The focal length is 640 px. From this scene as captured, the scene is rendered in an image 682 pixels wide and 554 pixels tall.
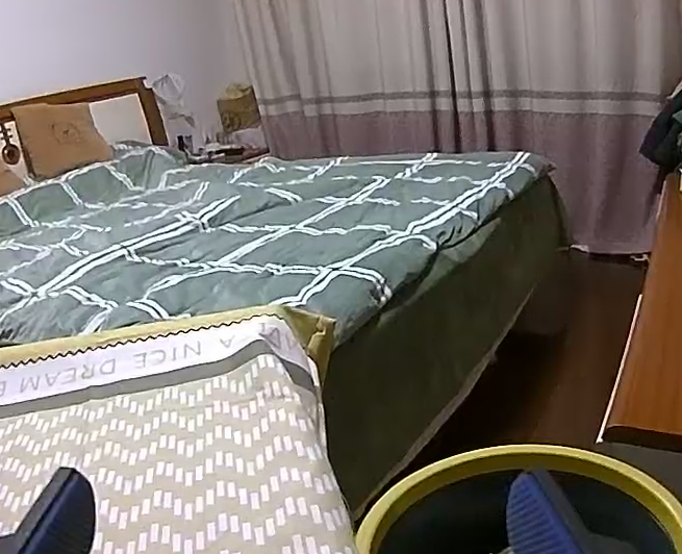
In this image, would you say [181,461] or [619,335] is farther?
[619,335]

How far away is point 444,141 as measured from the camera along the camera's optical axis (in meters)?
3.215

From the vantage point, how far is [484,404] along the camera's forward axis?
6.194ft

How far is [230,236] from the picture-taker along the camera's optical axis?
5.397ft

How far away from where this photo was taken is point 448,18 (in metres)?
3.009

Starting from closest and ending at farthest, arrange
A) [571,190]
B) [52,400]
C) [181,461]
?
[181,461]
[52,400]
[571,190]

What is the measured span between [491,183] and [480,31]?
4.575 feet

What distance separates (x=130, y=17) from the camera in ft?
10.359

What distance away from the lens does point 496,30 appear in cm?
291.0

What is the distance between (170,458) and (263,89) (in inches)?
137.22

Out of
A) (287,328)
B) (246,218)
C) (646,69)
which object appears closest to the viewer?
(287,328)

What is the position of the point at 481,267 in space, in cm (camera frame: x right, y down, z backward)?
(35.9, -2.7, -160.9)

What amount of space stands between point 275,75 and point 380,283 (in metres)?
2.706

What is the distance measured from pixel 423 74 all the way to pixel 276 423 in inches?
117.48

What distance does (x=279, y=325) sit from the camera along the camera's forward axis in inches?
23.37

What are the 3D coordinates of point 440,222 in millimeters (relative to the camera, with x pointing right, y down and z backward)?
(248, -136, -1575)

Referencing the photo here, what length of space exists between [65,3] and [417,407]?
271.9 centimetres

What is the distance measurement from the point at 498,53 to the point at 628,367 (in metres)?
2.461

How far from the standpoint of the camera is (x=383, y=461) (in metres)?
1.179

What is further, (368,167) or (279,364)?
(368,167)

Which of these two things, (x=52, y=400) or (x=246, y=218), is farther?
(x=246, y=218)

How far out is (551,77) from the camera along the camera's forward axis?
9.319ft

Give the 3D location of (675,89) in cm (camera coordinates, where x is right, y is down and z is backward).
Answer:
(155.7, -88.4, -259.5)
